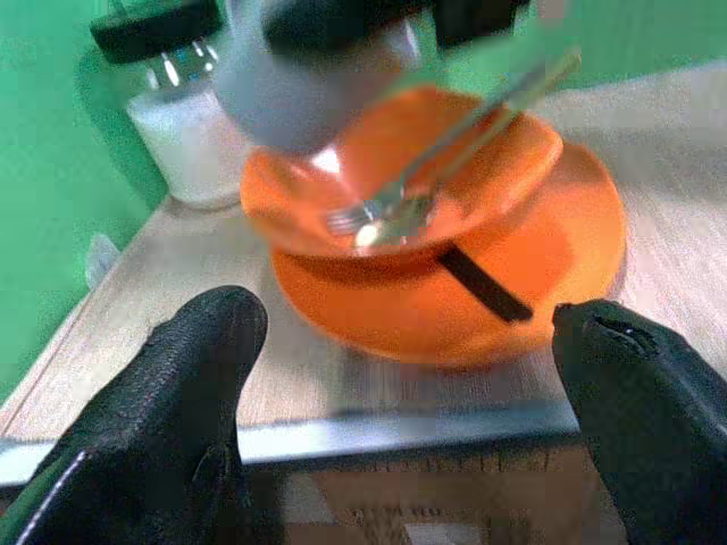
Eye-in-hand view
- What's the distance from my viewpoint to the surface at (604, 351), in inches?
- about 3.2 in
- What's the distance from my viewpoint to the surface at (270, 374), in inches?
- about 9.9 in
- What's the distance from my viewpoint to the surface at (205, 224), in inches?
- about 15.1 in
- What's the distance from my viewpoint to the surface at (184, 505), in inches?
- about 2.6 in
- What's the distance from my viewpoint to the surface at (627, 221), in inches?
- about 11.1 in
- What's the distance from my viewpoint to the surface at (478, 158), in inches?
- about 11.7 in
